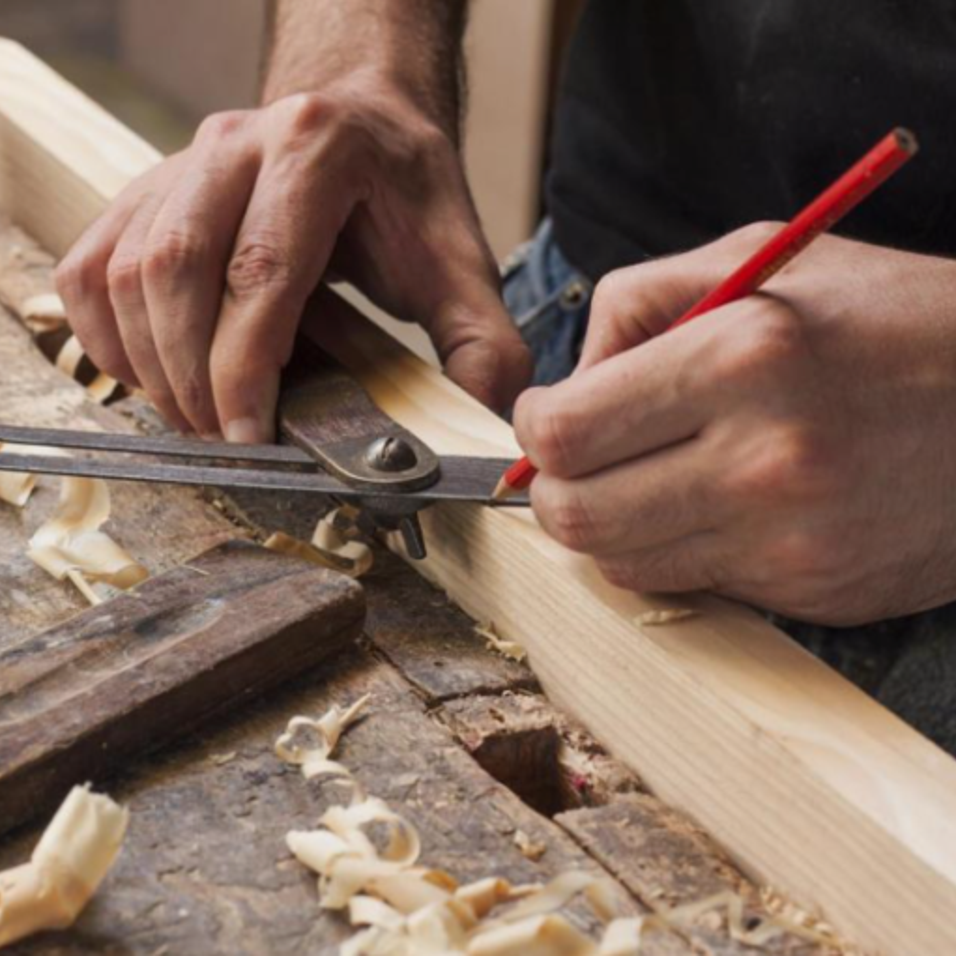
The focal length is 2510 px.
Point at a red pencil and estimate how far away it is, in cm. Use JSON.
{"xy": [777, 249], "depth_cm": 63.1}
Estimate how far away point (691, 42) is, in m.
0.94
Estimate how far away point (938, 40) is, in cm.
82.9
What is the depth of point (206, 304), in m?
0.77
